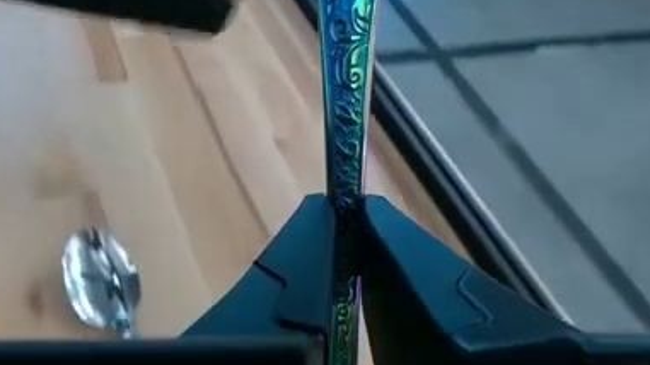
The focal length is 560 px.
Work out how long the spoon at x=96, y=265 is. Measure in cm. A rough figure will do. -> That's around 6 cm.
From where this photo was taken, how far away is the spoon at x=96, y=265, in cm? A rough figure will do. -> Roughly 31 cm.
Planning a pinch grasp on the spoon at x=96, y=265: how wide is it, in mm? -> Around 38 mm across.
